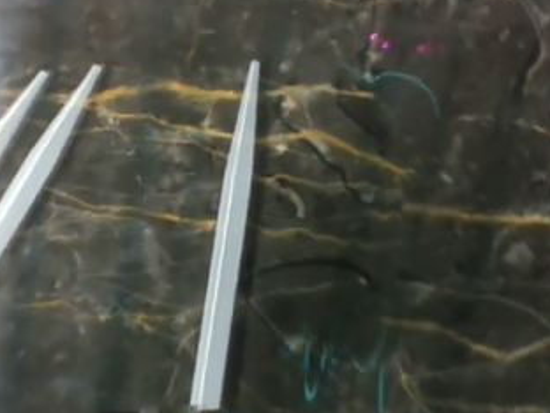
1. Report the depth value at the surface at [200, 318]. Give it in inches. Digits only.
12
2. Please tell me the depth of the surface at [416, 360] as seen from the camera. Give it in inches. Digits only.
11
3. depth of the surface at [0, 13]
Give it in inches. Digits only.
11
